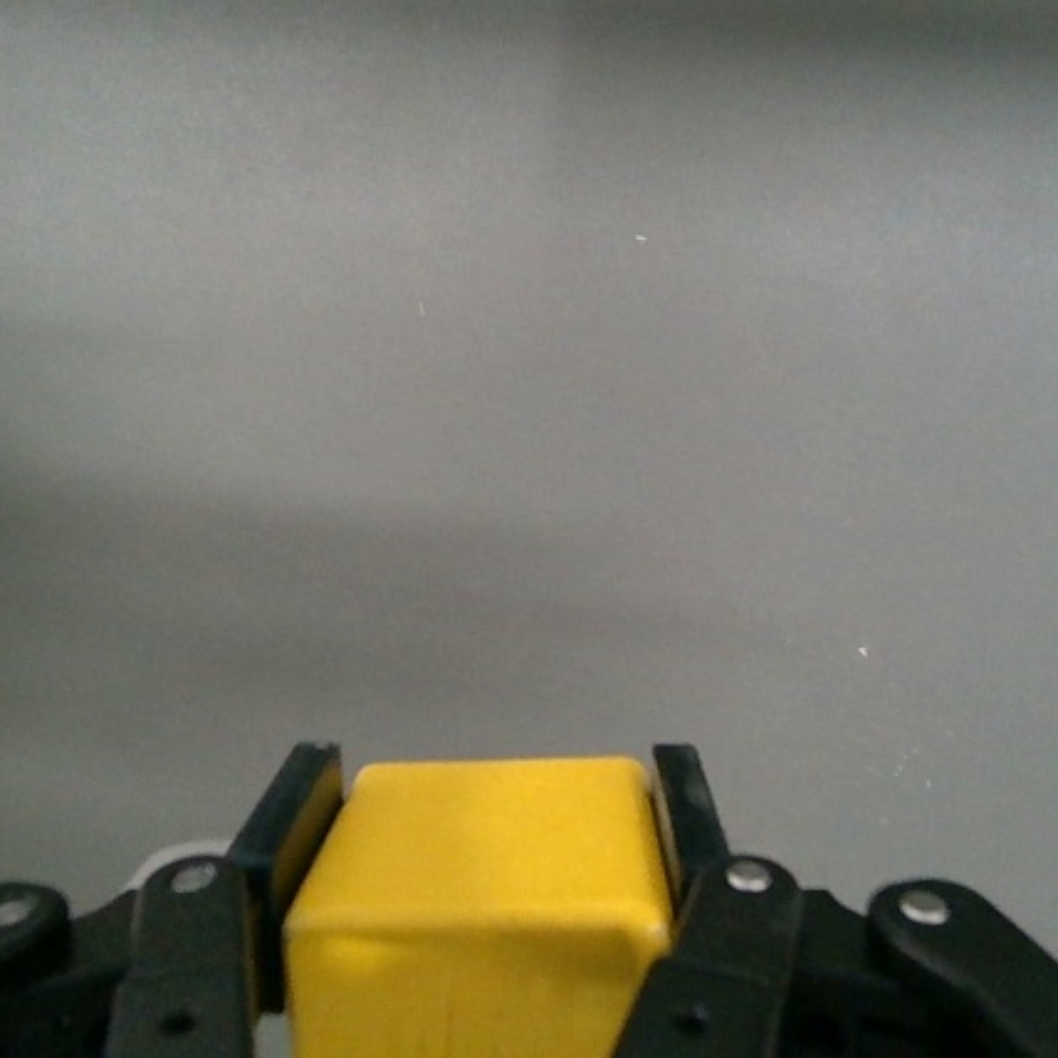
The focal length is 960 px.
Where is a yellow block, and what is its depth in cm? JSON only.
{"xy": [478, 915], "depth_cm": 11.8}
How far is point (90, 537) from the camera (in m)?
0.603
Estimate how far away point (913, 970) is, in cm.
10.0
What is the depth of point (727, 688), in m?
0.548
